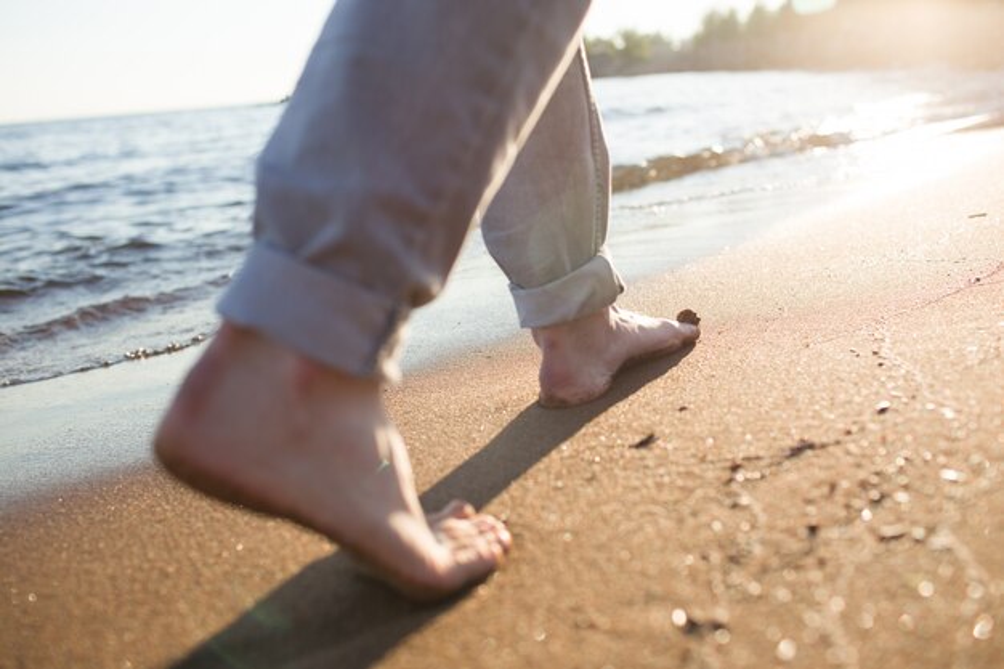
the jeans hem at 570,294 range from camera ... 1.63 m
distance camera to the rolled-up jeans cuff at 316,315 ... 1.13 m
